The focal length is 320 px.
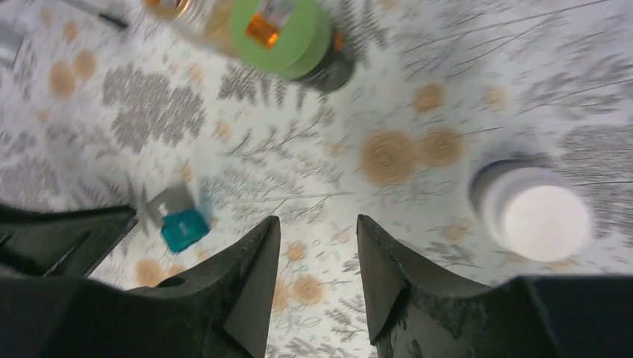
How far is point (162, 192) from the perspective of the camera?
307mm

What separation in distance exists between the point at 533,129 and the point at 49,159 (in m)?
0.50

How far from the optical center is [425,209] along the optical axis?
0.26 m

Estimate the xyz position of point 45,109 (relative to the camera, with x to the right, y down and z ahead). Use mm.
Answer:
(-319, -85, 370)

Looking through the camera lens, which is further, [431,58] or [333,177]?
[333,177]

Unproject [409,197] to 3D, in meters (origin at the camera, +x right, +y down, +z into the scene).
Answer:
(0.072, 0.012, 0.260)

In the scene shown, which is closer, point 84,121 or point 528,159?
point 528,159

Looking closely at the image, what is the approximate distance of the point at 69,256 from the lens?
10.65 inches

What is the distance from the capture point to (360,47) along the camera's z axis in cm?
25.4

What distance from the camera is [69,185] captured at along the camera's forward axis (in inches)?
14.80

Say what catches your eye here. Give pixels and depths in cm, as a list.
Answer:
- green-lidded bottle [281, 33]: 16.2 cm
- white-capped bottle [537, 216]: 15.6 cm
- boxes [183, 228]: 29.8 cm

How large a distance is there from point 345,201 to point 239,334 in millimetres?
207

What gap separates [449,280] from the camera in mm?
73

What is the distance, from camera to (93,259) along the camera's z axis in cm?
28.1

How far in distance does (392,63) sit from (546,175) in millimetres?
136

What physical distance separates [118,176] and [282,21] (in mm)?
287

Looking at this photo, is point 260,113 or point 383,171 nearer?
point 383,171

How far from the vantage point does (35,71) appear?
1.202ft
